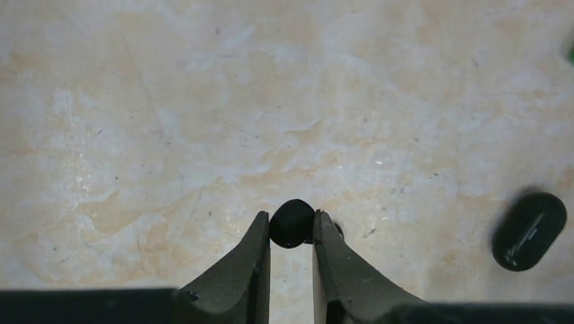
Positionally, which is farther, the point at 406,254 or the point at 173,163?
the point at 406,254

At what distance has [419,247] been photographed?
307 mm

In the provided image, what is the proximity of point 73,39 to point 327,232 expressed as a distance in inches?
8.54

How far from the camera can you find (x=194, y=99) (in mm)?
263

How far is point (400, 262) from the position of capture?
1.009 feet

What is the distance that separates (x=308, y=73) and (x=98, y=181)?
160 mm

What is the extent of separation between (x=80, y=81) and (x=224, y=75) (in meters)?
0.091

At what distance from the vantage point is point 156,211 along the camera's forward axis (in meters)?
0.277

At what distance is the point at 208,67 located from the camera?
260 mm

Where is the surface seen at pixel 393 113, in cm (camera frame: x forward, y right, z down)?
(28.1, 7.6, -3.4)

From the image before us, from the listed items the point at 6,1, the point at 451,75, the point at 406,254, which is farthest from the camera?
the point at 406,254

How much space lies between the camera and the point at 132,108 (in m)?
0.260

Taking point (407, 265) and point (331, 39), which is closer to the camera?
point (331, 39)

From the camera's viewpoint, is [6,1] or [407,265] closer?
[6,1]

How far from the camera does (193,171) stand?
27.3cm

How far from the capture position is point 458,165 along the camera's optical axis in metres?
0.295

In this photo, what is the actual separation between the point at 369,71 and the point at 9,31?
22.9 cm

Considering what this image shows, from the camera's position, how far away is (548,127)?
0.296 meters

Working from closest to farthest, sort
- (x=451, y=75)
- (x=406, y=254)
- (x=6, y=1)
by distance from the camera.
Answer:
(x=6, y=1) < (x=451, y=75) < (x=406, y=254)

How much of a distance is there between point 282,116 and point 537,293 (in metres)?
0.269

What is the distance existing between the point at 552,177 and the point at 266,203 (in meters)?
0.228

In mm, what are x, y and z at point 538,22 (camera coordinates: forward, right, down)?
(278, 180, -100)

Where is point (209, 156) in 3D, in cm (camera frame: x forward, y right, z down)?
(27.3, -5.3, -0.4)
